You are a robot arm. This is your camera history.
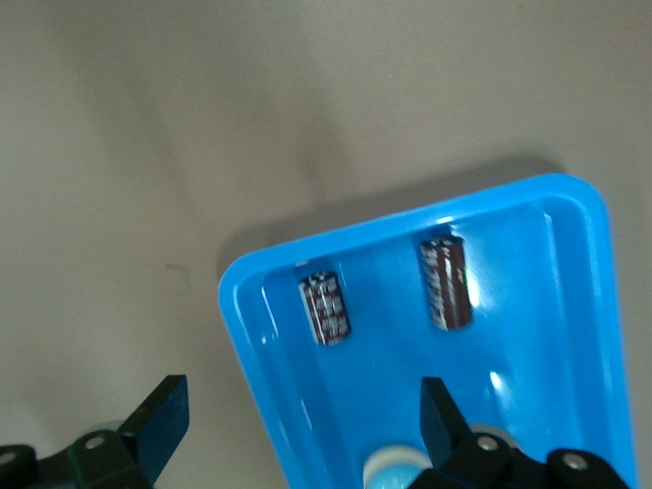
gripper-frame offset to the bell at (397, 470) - right by 6.5 cm, down by 12.8 cm and forward by 13.9 cm
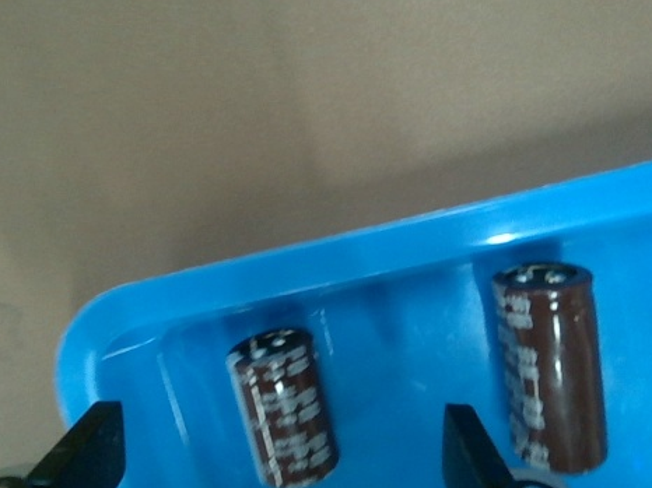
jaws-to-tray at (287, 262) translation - right by 0.1 cm, up by 5.2 cm and forward by 0.2 cm
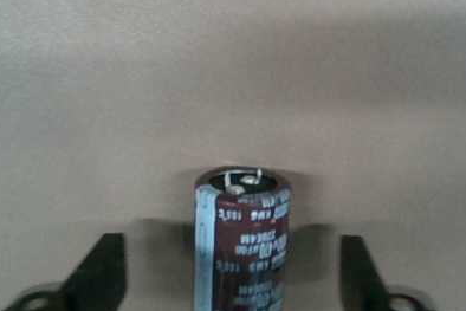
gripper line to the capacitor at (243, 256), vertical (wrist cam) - up by 1.8 cm
